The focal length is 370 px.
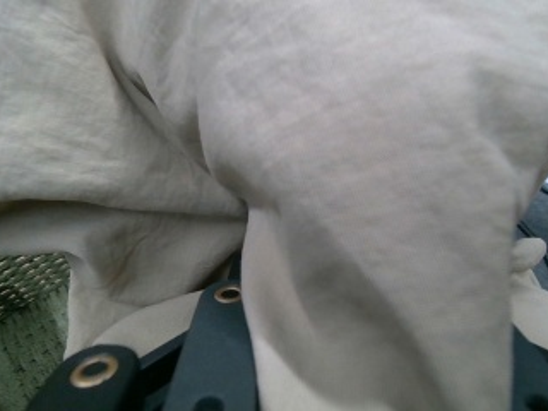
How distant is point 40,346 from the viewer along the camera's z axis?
0.36 meters

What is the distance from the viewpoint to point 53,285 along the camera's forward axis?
410 mm

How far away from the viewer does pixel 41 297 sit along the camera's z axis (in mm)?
401

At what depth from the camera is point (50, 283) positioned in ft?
1.35

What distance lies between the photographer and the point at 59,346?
361mm

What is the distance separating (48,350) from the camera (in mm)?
360
